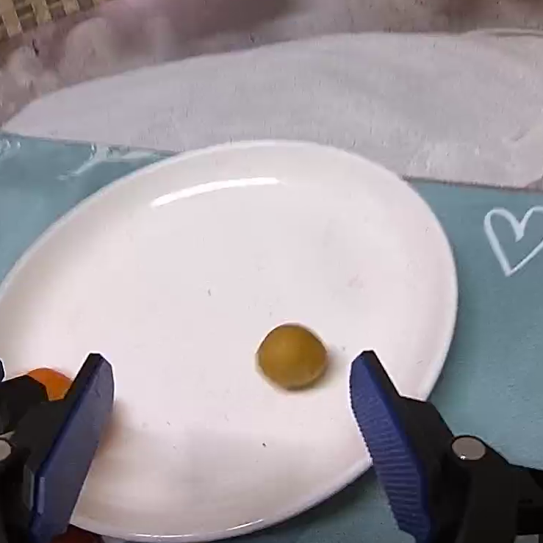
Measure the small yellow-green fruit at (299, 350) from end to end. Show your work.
True size ≈ 2.8 cm
Endpoints: (269, 382), (316, 334)
Apparent size = √((316 - 269)² + (382 - 334)²) = 67 px
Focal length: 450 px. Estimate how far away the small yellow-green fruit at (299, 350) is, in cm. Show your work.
Depth = focal length · true size / apparent size = 450 · 2.8 / 67 = 18.8 cm
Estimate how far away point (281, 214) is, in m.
0.28
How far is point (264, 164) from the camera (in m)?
0.30
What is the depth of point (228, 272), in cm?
26.4
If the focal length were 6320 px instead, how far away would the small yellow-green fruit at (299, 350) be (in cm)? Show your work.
Depth = focal length · true size / apparent size = 6320 · 2.8 / 67 = 264.1 cm
